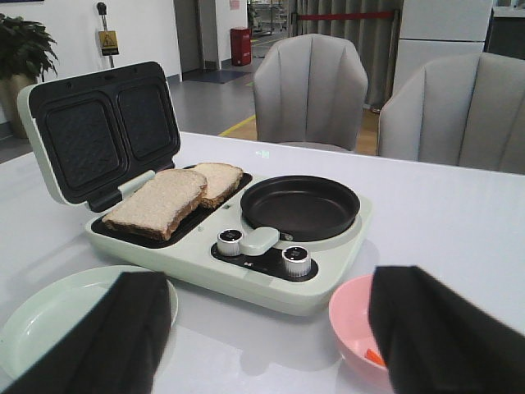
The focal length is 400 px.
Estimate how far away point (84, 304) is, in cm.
49.0
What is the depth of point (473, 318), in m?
0.08
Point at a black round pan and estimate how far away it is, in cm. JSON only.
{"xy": [301, 206], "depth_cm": 59.0}
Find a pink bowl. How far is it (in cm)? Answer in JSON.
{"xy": [352, 318], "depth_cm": 42.3}
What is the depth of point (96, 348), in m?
0.08
